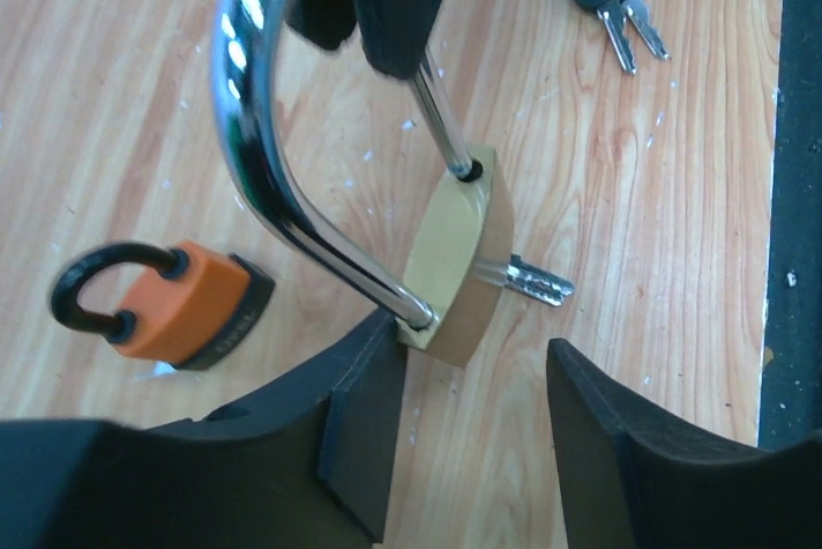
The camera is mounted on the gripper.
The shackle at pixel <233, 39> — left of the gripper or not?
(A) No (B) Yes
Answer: B
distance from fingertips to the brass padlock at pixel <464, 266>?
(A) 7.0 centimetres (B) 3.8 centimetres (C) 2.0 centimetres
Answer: B
